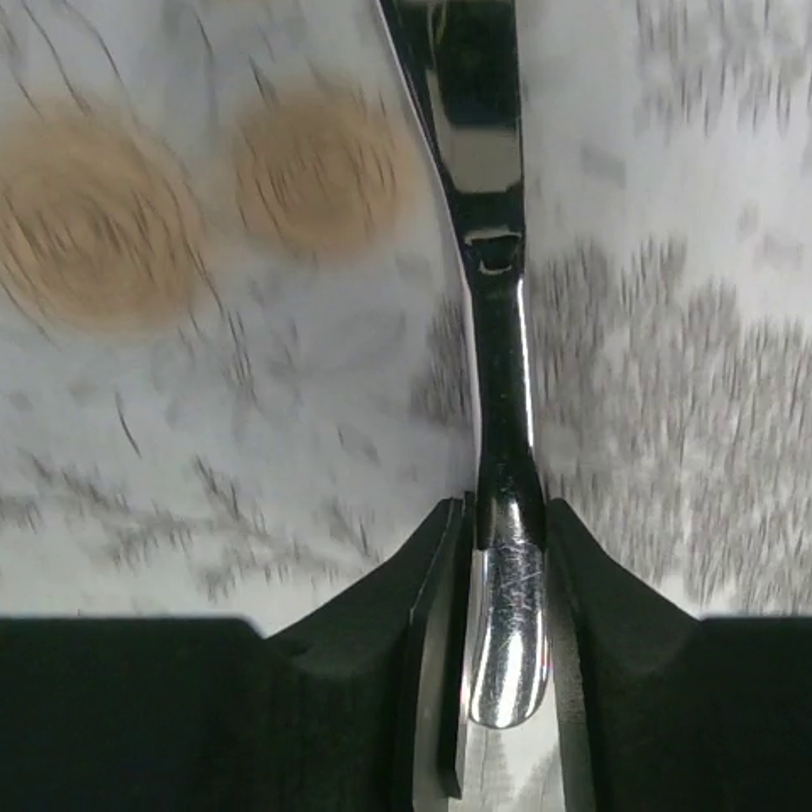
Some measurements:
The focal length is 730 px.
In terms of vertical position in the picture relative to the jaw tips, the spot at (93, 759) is further down.
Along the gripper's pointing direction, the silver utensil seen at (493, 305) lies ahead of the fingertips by 0.016 metres.
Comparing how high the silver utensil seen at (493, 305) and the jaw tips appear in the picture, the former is higher.
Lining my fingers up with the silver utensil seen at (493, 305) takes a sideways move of 0.002 metres left.
